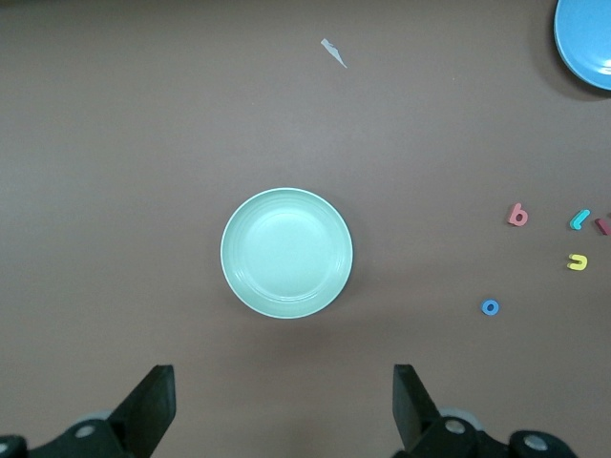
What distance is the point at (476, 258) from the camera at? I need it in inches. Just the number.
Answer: 22.5
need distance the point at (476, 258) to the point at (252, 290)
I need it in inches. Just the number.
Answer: 13.8
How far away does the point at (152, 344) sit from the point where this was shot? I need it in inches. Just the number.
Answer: 23.5
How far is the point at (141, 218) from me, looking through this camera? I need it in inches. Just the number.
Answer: 22.7
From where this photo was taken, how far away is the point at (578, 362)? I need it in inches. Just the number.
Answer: 22.9
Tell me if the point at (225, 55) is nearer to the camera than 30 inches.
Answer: Yes
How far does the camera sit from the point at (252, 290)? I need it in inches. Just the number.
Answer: 22.5
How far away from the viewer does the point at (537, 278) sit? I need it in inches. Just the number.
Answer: 22.5
